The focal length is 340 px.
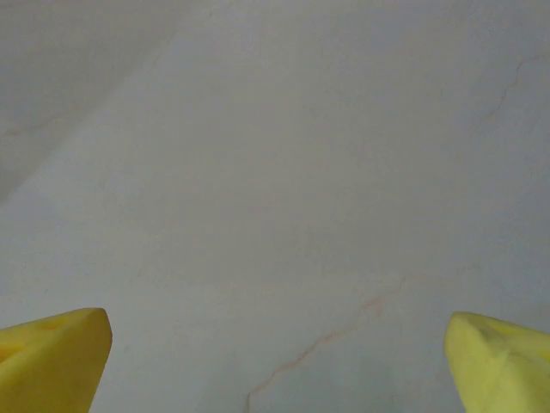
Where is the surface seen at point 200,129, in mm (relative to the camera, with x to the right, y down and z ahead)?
(-52, -55, 242)

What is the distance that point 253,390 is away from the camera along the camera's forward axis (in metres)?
0.168

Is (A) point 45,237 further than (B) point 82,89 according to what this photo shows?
No

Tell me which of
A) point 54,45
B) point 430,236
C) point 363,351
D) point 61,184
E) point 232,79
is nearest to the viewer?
point 363,351

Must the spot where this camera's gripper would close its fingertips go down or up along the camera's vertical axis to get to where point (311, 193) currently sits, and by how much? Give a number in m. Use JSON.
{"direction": "up", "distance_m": 0.042}

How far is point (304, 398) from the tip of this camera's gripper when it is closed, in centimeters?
9.4

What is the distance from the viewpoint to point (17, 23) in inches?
12.44

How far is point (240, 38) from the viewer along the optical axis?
281 millimetres

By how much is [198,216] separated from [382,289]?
0.382 feet

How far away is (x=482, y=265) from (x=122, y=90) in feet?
0.911

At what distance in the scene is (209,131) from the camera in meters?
0.240

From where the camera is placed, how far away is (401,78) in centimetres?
24.7

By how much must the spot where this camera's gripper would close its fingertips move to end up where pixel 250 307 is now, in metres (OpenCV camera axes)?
(-0.014, 0.022, 0.091)

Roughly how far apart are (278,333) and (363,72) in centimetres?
19.5

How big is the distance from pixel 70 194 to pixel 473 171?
0.263m

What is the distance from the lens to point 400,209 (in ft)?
0.666

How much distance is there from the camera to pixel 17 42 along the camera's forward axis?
304mm

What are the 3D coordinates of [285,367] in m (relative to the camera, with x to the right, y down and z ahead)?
(0.006, 0.082, 0.171)

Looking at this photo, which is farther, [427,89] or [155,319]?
[427,89]

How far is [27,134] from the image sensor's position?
0.253 meters

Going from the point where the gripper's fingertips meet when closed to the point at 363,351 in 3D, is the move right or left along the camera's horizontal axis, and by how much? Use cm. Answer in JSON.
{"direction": "right", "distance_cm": 4.4}

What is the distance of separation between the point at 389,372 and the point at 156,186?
0.575 feet

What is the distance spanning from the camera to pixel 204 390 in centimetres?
16.9

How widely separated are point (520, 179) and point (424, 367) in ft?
0.425

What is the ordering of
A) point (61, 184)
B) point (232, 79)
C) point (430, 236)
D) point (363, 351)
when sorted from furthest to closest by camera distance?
1. point (232, 79)
2. point (61, 184)
3. point (430, 236)
4. point (363, 351)

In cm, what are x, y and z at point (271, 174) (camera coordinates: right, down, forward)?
(-0.1, -2.1, 22.0)
